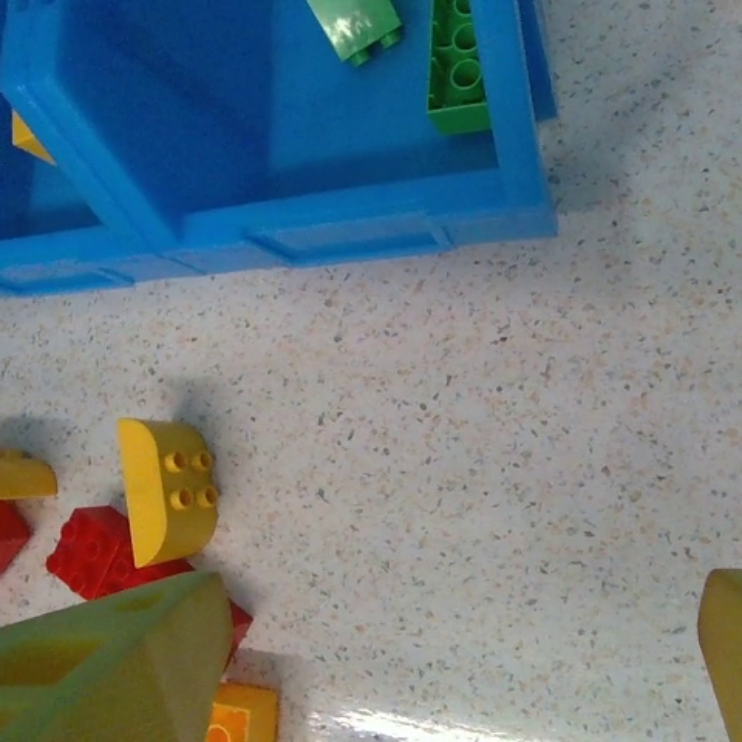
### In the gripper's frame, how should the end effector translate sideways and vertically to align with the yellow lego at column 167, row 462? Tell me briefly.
It's 12.2 cm left and 7.2 cm down.

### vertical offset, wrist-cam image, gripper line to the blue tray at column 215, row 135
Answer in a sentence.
In the end effector frame, the vertical misalignment between the approach axis and the blue tray at column 215, row 135 is 5.2 cm up.

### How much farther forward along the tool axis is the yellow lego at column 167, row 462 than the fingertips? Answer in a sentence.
In the pointing direction, the distance still to close between the jaws and the yellow lego at column 167, row 462 is 14.2 cm.

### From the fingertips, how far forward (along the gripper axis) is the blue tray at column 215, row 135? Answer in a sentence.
The forward distance from the fingertips along the approach axis to the blue tray at column 215, row 135 is 20.2 cm.

